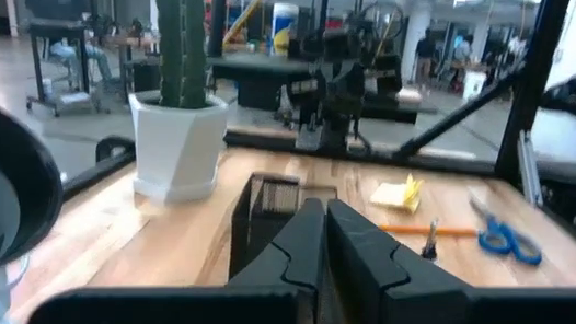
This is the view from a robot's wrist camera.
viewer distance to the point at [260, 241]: 343 millimetres
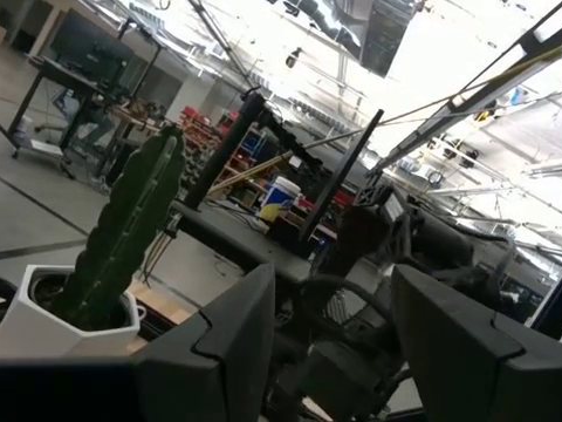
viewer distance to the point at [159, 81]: 4644 millimetres
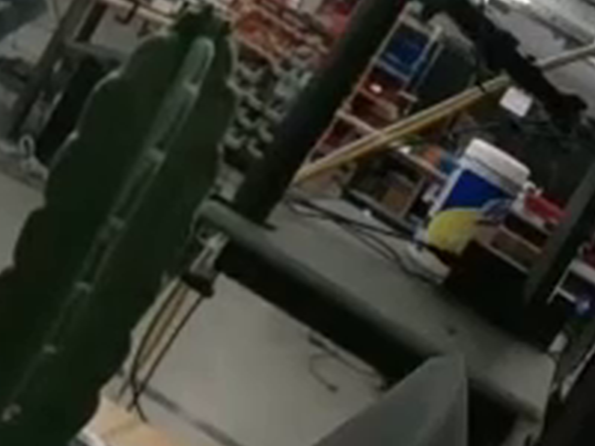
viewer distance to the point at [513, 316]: 1294 millimetres
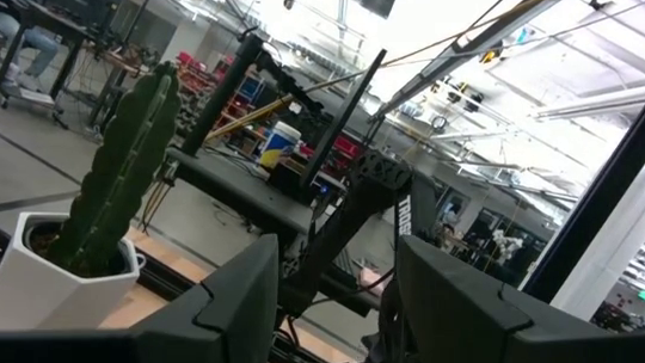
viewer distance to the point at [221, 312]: 62 millimetres
